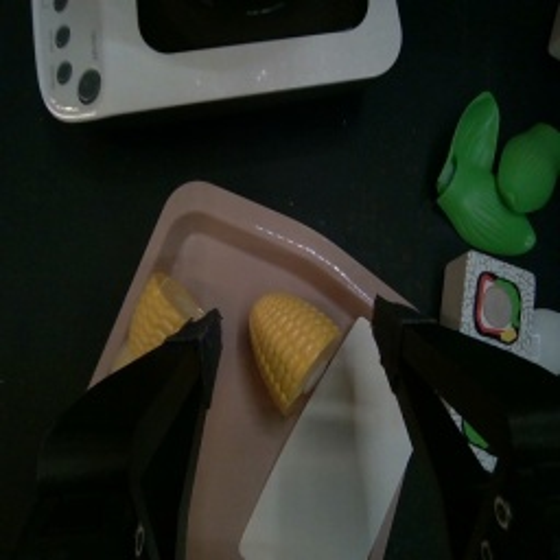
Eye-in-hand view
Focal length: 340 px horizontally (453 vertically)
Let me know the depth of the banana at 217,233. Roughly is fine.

not in the image

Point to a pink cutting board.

222,230

